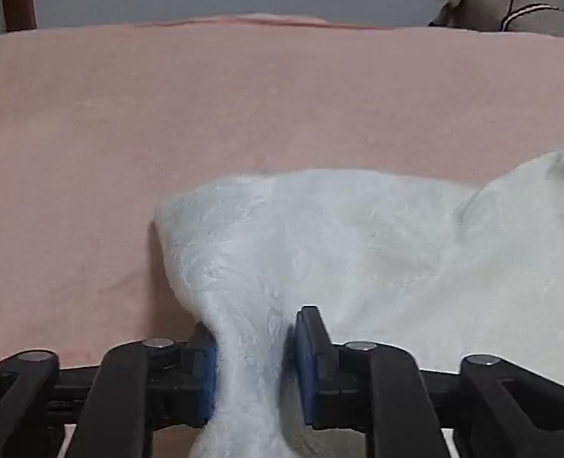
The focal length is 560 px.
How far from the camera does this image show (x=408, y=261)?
0.19 metres

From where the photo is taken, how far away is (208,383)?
0.356ft

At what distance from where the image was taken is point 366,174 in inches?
9.07

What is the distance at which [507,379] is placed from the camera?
3.59 inches

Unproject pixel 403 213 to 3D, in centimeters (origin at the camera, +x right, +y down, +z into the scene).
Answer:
(4.6, -0.6, 21.2)

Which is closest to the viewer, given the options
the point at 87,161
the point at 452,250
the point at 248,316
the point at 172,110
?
the point at 248,316

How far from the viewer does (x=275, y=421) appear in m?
0.13

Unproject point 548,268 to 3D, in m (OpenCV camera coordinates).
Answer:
(0.098, 0.016, 0.191)

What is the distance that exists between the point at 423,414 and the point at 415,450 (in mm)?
10

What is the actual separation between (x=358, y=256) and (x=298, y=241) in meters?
0.02

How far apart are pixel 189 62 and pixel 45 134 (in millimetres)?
172

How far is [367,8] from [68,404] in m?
1.39

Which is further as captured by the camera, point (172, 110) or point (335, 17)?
point (335, 17)

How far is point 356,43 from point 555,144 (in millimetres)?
245

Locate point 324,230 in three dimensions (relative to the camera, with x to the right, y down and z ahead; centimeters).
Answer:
(1.5, 0.1, 19.8)

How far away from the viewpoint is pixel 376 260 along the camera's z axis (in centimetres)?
18.7

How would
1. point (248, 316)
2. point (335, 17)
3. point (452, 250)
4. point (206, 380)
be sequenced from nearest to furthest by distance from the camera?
point (206, 380)
point (248, 316)
point (452, 250)
point (335, 17)

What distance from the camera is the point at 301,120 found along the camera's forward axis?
15.16 inches

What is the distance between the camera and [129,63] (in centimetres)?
47.1

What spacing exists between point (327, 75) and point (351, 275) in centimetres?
31.8

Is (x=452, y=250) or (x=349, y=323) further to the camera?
(x=452, y=250)

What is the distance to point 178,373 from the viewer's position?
10.7 centimetres

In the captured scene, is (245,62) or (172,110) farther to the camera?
(245,62)
